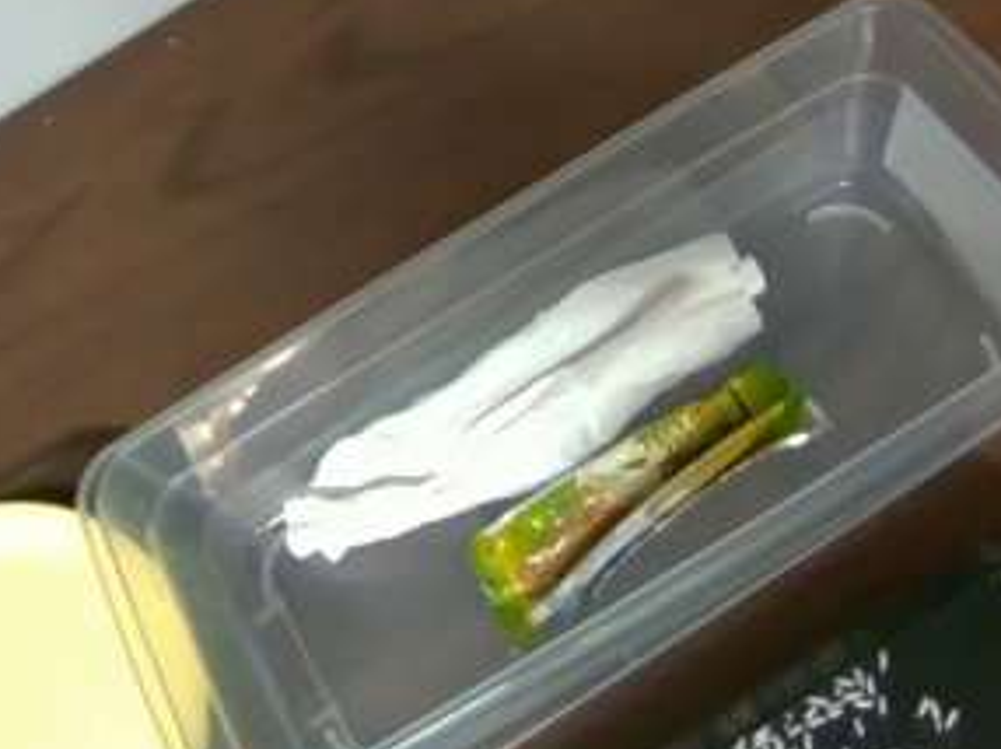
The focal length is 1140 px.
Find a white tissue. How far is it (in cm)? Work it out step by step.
Location: (659, 316)
Opposite edges: (301, 554), (754, 261)
Span in the image = √((754 - 301)² + (554 - 261)²) = 539 px
Physical span ≈ 20.0 cm
Depth = focal length · physical span / span in the image = 1140 · 20.0 / 539 = 42.3 cm
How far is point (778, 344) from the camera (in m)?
0.43
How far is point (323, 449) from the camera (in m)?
0.43
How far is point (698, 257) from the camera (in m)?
0.42
